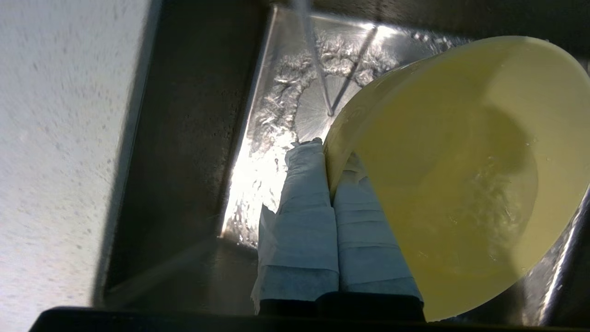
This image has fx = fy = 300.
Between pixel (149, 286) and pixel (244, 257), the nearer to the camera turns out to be pixel (149, 286).
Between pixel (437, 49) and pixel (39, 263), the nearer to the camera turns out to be pixel (39, 263).
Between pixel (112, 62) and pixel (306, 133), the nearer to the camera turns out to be pixel (112, 62).
